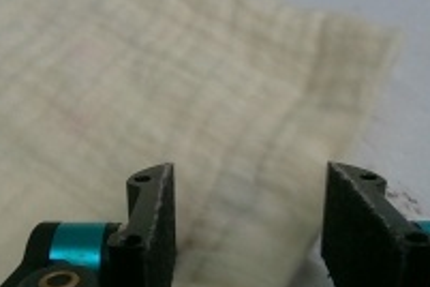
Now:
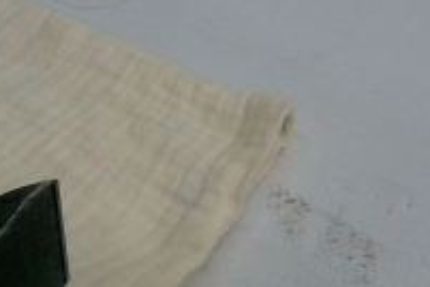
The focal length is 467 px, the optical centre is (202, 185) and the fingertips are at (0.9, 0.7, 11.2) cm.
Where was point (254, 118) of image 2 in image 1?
[337, 59]
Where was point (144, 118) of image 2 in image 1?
[156, 54]
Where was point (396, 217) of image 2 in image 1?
out of view
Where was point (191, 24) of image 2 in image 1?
out of view
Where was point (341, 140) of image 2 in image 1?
out of view
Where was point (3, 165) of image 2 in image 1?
out of view
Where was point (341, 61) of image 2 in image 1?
out of view
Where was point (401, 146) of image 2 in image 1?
out of view
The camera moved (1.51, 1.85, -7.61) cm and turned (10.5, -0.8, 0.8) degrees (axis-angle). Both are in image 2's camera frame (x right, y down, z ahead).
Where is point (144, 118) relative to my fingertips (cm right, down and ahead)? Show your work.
Match in image 1: (156, 54)
Lens distortion: small
Corrected for the turn = (156, 54) rotated by (-10.5, 0.8, -0.8) degrees = (163, 143)
Parallax in y = 143 − 118 = 25 px
Pixels from centre = 143 − 185 = -42 px
Depth = (focal length × move down − pixels from centre × move ahead) ÷ parallax = (467 × 1.85 − (-42) × (-7.61)) ÷ 25 = (863.95 − 319.62) ÷ 25 = 544.33 ÷ 25 = 21.8 cm
Right of the camera = (x − centre x) × depth ÷ focal length = (144 − 202) × 21.8 ÷ 467 = -2.7 cm
Down from the camera = (y − centre y) × depth ÷ focal length = (118 − 185) × 21.8 ÷ 467 = -3.1 cm
From the fingertips = (right, down, depth) − fingertips = (-2.7, -3.1, 21.8) − (0.9, 0.7, 11.2) = (-3.6, -3.8, 10.6) cm
Is that point where the fingertips would close? no
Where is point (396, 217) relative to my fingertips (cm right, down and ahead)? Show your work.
Match in image 1: out of view, so can't triangulate
Depth ≈ 18.8 cm
Right of the camera = (x − centre x) × depth ÷ focal length = (396 − 202) × 18.8 ÷ 467 = 7.8 cm
Down from the camera = (y − centre y) × depth ÷ focal length = (217 − 185) × 18.8 ÷ 467 = 1.3 cm
From the fingertips = (right, down, depth) − fingertips = (7.8, 1.3, 18.8) − (0.9, 0.7, 11.2) = (6.9, 0.6, 7.6) cm
Is that point where the fingertips would close? no
